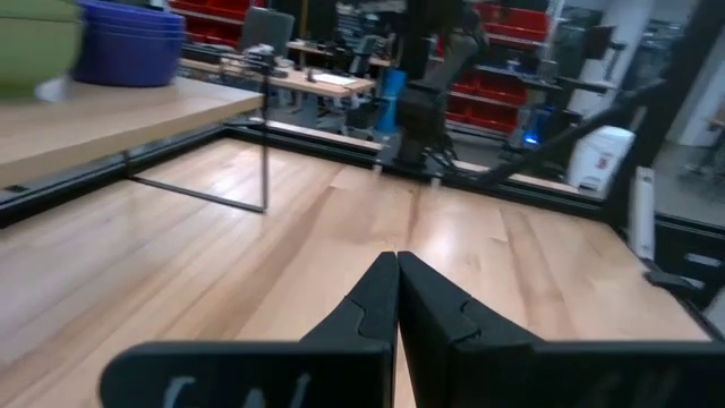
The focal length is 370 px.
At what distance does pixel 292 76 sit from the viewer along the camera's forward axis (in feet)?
6.684

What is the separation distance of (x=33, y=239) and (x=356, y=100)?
2239 millimetres

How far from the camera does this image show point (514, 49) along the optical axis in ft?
10.950

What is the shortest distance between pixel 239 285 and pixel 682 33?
2.214 ft

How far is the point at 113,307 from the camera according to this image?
0.296 meters

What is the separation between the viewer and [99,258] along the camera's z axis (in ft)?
1.136

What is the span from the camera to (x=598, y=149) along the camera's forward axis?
292.1 centimetres

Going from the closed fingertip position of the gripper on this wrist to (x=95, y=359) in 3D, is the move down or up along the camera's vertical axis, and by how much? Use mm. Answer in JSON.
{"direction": "down", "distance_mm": 86}

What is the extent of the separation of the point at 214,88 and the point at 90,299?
0.771ft

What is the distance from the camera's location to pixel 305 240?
433 mm

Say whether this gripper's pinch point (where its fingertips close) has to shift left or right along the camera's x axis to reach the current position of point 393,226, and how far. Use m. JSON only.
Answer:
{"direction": "right", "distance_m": 0.028}

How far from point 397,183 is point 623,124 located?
37.5 centimetres

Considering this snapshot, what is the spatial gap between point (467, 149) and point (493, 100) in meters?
0.591

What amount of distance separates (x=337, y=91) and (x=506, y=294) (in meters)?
1.664

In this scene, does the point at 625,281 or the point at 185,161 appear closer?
the point at 625,281

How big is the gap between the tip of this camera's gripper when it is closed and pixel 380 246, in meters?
0.338

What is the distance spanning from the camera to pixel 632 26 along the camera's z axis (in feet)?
10.482

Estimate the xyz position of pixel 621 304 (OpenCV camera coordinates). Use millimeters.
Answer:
(295, 111, 419)

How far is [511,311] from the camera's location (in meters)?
0.375

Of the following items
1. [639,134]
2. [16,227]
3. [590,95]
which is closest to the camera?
[16,227]

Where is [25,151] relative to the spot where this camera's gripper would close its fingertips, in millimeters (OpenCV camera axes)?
(-190, -49, 83)

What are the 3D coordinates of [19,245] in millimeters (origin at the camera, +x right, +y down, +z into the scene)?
(-328, 35, 344)

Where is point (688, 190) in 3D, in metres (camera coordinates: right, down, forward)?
(2.773, -0.148, 3.118)

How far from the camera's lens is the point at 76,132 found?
227 millimetres

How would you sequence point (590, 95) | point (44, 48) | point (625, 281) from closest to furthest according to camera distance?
point (44, 48) → point (625, 281) → point (590, 95)

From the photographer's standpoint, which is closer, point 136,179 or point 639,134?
point 136,179

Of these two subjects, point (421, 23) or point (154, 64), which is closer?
point (154, 64)
